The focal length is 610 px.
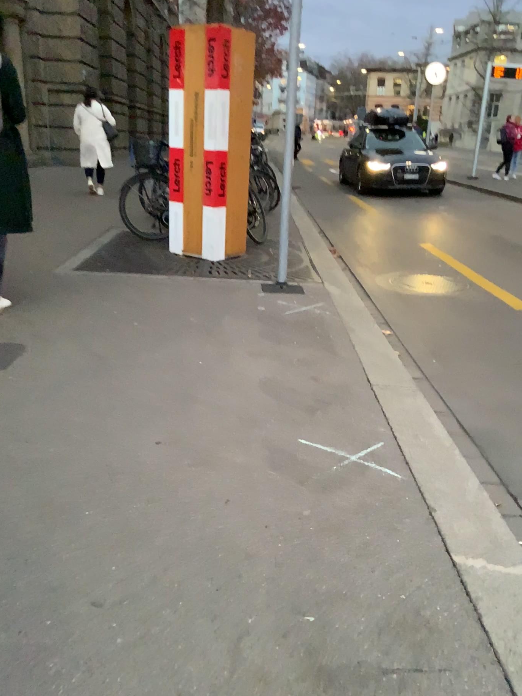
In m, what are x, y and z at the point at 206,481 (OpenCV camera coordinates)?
(-0.19, 0.48, 2.17)

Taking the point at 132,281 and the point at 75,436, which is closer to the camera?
the point at 75,436

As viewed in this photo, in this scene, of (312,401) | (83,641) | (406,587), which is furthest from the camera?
(312,401)

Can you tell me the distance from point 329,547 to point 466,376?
6.43 ft

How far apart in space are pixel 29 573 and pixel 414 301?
3.84 meters

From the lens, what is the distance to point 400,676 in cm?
142

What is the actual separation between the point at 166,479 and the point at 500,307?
139 inches

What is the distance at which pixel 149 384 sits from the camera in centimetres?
292

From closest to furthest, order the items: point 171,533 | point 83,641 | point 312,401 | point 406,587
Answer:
point 83,641, point 406,587, point 171,533, point 312,401

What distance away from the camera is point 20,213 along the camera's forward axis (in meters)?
3.84

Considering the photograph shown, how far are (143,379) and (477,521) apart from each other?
5.48 ft

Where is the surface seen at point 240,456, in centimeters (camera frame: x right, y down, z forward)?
(-8, 42, 235)

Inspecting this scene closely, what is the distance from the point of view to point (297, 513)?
202 cm

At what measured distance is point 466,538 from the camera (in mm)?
1937

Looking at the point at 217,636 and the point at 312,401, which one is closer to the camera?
the point at 217,636

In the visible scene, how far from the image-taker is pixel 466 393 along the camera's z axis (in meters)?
3.27

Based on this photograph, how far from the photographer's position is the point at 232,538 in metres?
1.87

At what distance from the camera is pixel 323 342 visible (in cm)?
371

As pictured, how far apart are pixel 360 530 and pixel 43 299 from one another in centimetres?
301

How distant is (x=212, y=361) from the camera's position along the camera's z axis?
3255mm

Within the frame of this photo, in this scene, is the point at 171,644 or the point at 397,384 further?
the point at 397,384

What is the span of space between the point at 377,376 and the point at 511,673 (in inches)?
73.3

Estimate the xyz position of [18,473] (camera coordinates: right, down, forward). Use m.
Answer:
(-0.86, 0.44, 2.14)
